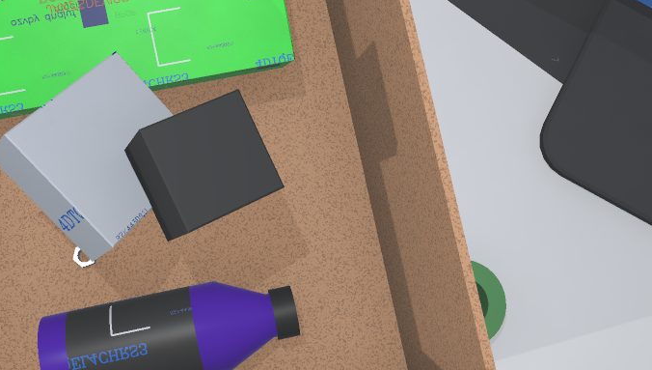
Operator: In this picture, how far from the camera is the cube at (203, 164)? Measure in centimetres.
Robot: ~34.2 centimetres
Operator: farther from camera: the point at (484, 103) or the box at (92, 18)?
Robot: the point at (484, 103)
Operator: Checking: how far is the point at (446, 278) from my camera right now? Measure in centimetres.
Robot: ~34.9 centimetres
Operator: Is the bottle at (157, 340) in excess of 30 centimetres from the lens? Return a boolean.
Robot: true
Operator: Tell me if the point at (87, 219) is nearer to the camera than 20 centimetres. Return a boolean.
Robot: false
